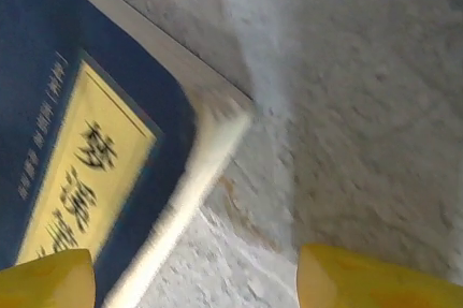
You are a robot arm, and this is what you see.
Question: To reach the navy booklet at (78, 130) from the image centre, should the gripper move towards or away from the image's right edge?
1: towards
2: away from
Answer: 2: away from

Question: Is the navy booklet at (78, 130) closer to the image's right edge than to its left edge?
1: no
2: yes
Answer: 1: no

